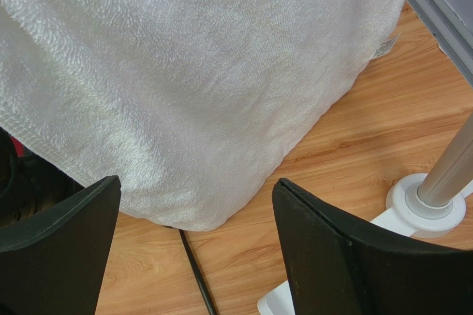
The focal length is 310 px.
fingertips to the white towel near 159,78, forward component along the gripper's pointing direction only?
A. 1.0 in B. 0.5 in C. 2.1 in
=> C. 2.1 in
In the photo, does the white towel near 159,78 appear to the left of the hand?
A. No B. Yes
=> B. Yes
